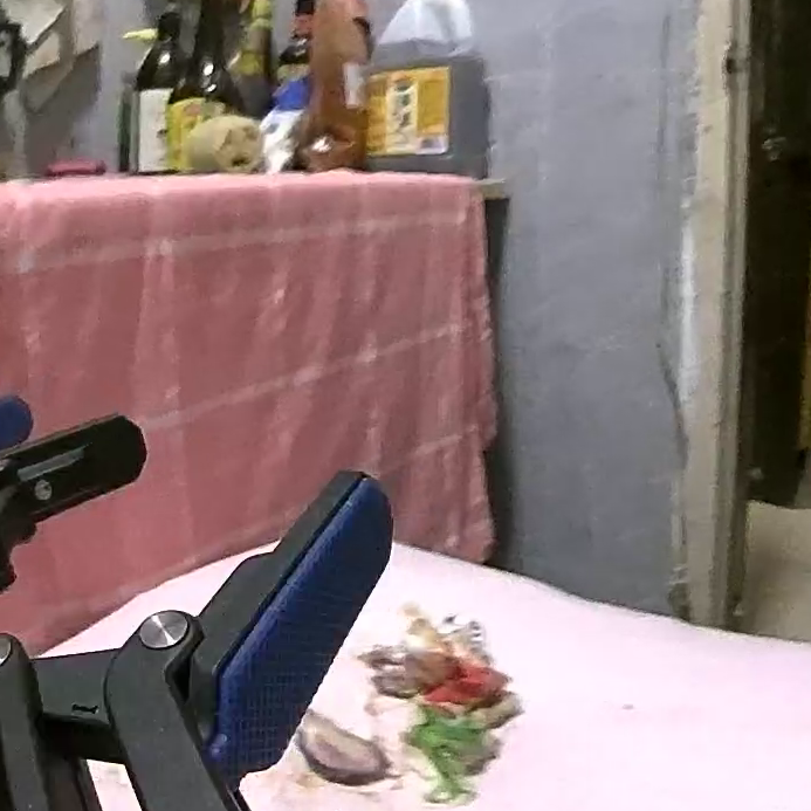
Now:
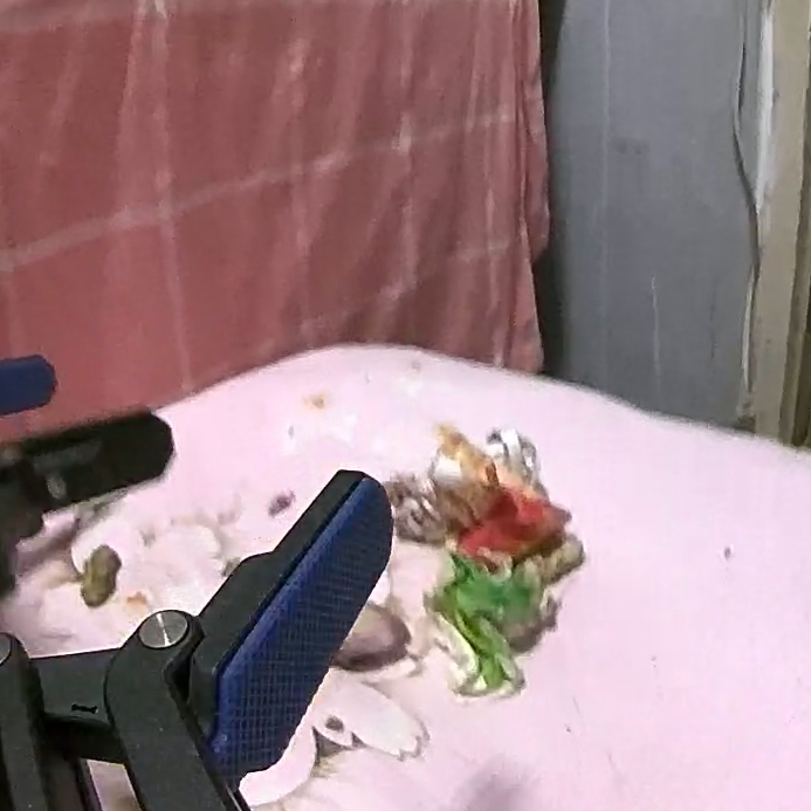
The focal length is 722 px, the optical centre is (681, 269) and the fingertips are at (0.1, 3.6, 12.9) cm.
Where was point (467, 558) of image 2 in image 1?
[431, 708]
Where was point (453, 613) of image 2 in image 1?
[422, 746]
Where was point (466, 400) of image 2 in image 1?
[425, 582]
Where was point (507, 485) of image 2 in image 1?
[460, 656]
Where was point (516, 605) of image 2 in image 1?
[468, 741]
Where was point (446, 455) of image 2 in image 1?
[413, 634]
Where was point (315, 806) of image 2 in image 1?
out of view
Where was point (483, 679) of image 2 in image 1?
[446, 792]
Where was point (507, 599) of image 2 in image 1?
[461, 737]
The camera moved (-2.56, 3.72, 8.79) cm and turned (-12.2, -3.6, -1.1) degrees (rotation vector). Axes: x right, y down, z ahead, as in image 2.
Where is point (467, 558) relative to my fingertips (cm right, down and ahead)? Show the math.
In image 1: (431, 708)
Lens distortion: too large to triangulate
Estimated depth ≈ 20.7 cm
Right of the camera ≈ -6.7 cm
Down from the camera ≈ 9.1 cm
Offset = (right, down, depth) − fingertips = (-6.7, 9.1, 20.7) − (0.1, 3.6, 12.9) = (-6.8, 5.5, 7.8) cm
Would closing now pinch that exact spot? no
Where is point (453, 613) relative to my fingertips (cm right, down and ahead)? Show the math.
In image 1: (422, 746)
Lens distortion: too large to triangulate
Estimated depth ≈ 19.1 cm
Right of the camera ≈ -6.9 cm
Down from the camera ≈ 10.3 cm
Offset = (right, down, depth) − fingertips = (-6.9, 10.3, 19.1) − (0.1, 3.6, 12.9) = (-7.0, 6.7, 6.2) cm
Would closing now pinch that exact spot? no
